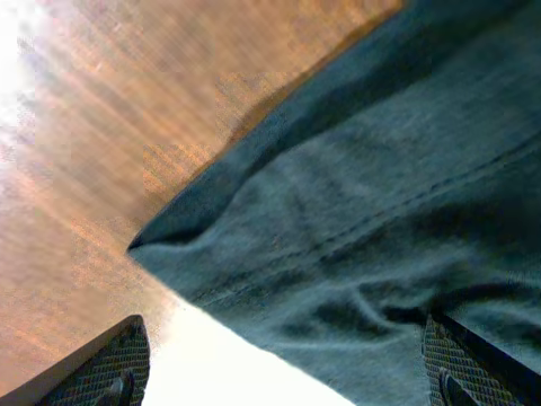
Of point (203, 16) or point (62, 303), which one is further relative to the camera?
point (62, 303)

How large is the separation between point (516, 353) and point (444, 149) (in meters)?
0.064

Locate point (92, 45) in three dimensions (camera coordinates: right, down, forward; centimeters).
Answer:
(-3.2, -2.8, 6.7)

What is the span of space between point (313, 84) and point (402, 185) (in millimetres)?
27

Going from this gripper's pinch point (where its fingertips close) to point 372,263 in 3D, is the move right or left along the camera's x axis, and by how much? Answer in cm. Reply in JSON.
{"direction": "right", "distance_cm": 2.0}

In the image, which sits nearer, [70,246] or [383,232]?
[383,232]

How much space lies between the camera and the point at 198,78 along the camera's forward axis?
0.068 metres

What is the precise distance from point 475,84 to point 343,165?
2.7cm

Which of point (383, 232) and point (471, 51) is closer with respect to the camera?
point (471, 51)

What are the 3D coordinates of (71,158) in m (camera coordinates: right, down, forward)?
(-0.044, -0.010, 0.084)

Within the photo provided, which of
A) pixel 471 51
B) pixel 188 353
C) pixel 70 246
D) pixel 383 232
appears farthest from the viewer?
pixel 188 353

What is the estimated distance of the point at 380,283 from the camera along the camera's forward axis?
0.090 metres

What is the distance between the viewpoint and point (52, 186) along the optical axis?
90mm

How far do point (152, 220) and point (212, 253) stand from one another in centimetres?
1.7

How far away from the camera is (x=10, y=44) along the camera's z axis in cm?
7.0

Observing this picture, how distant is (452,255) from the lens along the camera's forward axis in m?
0.080

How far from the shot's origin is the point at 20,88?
7.5 centimetres

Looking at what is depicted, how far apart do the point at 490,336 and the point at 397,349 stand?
25 millimetres

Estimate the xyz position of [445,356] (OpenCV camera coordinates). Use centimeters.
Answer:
(4.0, 3.5, 8.1)

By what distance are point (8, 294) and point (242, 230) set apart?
0.089 m

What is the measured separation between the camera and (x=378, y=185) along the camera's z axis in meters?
0.074

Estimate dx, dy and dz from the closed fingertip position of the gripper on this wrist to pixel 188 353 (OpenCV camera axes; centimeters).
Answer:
(-3.2, 1.8, 3.3)

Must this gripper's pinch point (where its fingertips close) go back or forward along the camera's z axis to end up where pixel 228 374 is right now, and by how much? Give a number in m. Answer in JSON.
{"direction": "forward", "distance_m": 0.038}

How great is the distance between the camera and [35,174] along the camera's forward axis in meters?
0.088

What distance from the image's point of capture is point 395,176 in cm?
7.2

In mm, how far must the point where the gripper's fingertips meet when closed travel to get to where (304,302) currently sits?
9

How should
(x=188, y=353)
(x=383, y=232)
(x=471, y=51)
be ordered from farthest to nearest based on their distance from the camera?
(x=188, y=353) > (x=383, y=232) > (x=471, y=51)
